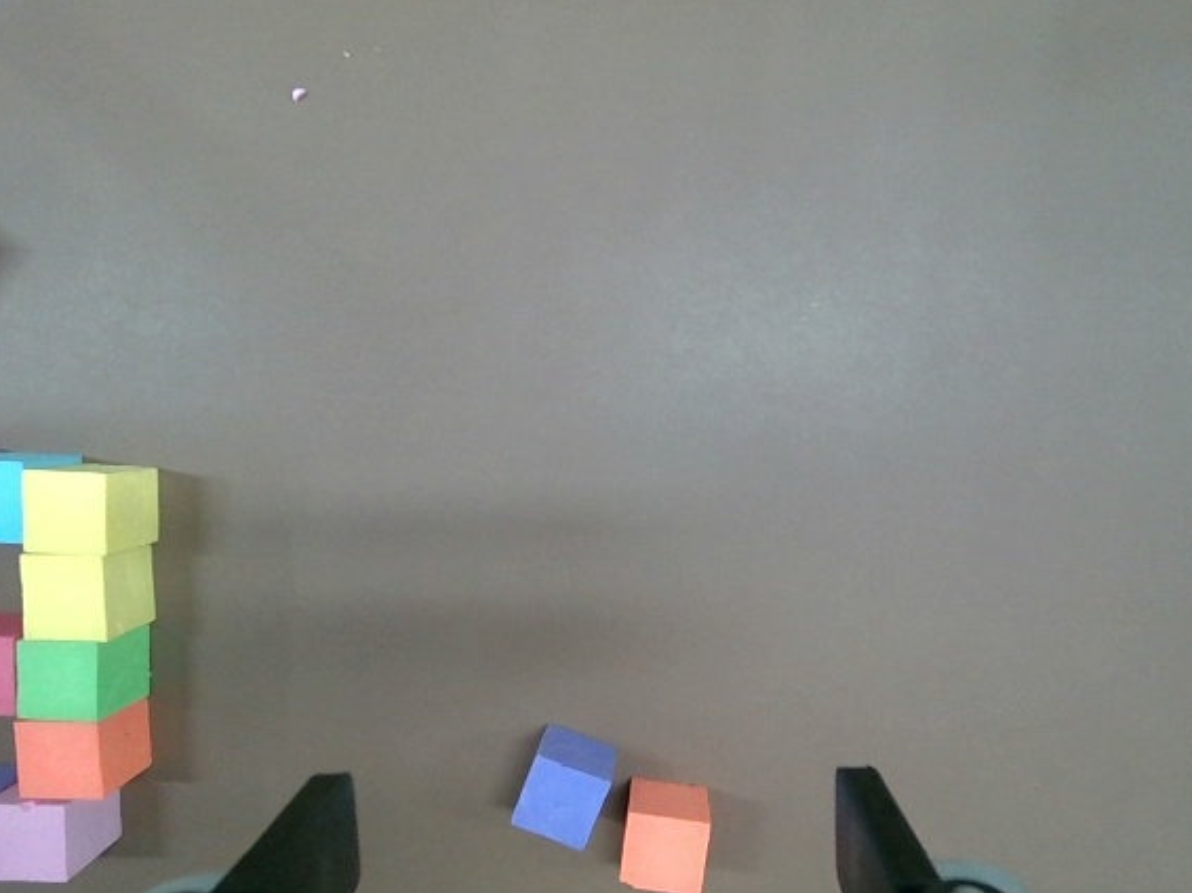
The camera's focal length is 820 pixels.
Sliding the purple block at [36, 839] straight sideways in the image until it meets the orange block at [668, 837], which direction would it travel: right or left?
Answer:
right
If the camera pans steadily, which direction, left or right, makes the purple block at [36, 839] drop out of view soonest?
Answer:
right
In a left-right mirrored copy of the photo, which side of the orange block at [668, 837] is the yellow block at [83, 510] on, left or right?
Answer:
right
Should a centred tool travel away from or towards the left side of the frame to grab the green block at [83, 681]?
Answer:
towards
